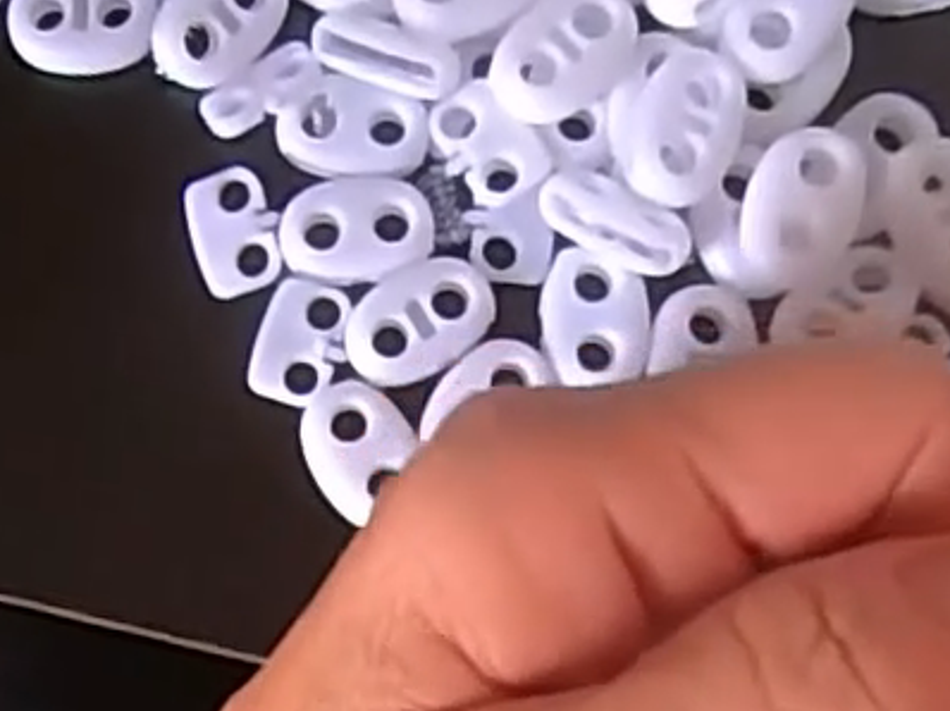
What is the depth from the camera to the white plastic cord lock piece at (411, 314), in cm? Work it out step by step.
Edges: (353, 368), (482, 276)
True size parallel to the image plane: about 2.3 cm
Apparent size = sqrt((482 - 353)^2 + (368 - 276)^2) = 158 px
Focal length: about 1460 px
Depth = focal length * true size / apparent size = 1460 * 2.3 / 158 = 21.3 cm
